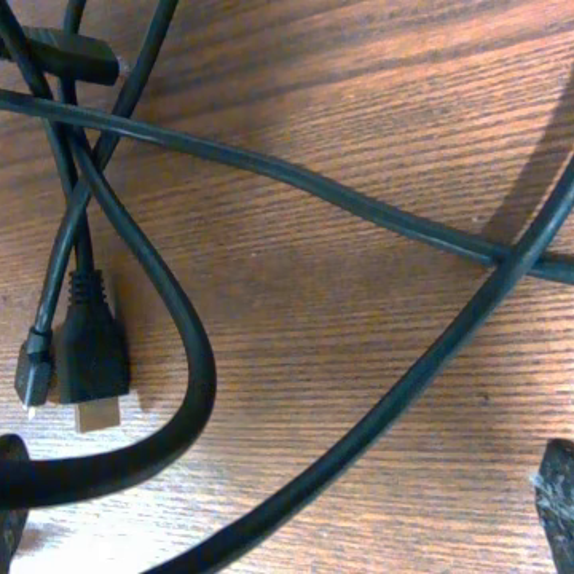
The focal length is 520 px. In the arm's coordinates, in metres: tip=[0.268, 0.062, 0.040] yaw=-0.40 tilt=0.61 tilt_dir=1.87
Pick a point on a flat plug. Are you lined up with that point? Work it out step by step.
Flat plug: pixel (94, 357)
Going straight down, the gripper lands at: (362, 417)
Offset right in the picture ≈ -0.085 m
Offset up in the picture ≈ 0.013 m
Picture right, in the arm's axes = (cos(yaw), sin(yaw)) = (cos(-0.40), sin(-0.40)) = (0.921, -0.389)
Picture up, in the arm's axes = (-sin(yaw), cos(yaw)) = (0.389, 0.921)
Move = offset right × picture right + offset up × picture up = -0.085 × (0.921, -0.389) + 0.013 × (0.389, 0.921) = (-0.073, 0.045) m
Target = tip + move = (0.268, 0.062) + (-0.073, 0.045) = (0.195, 0.107) m
Length of the move = √((-0.073)² + 0.045²) = 0.086 m
Lined up (within 0.02 m)? 0.086 ≥ 0.02, so no
